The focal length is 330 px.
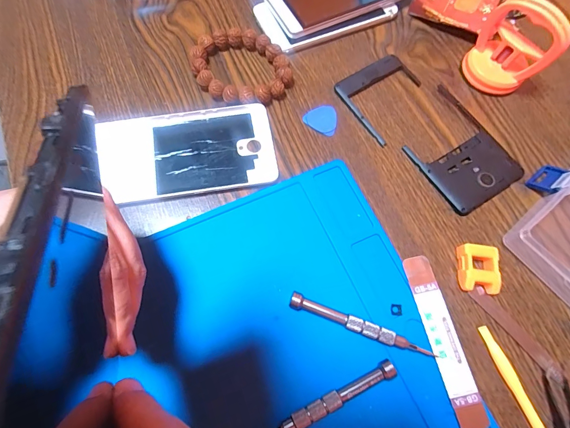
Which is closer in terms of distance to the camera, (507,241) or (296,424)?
(296,424)

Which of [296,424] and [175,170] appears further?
[175,170]

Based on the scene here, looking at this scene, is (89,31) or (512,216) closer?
(512,216)

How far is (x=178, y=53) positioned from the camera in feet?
1.014

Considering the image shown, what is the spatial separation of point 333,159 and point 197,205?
4.72 inches

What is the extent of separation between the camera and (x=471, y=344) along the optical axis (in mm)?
244

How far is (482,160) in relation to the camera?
0.945 feet

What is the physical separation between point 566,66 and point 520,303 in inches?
9.53

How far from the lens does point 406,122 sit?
0.990 feet

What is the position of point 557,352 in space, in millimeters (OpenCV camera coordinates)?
(189, 97, 246)

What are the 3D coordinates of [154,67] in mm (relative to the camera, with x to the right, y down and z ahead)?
(-125, -138, 300)

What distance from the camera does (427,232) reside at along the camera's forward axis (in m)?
0.269

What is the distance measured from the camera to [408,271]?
25.2 centimetres

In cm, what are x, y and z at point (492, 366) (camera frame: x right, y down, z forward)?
(14.3, 10.5, 24.0)

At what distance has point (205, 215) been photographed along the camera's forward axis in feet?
0.830

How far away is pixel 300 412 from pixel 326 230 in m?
0.127

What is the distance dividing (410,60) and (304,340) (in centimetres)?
27.5

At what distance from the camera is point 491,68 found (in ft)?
1.031

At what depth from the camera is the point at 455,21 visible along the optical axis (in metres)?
0.329

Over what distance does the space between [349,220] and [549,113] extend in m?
0.218

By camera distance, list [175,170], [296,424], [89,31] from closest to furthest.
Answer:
[296,424] < [175,170] < [89,31]

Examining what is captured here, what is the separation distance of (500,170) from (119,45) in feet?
1.183

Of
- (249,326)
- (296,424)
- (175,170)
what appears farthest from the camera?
(175,170)
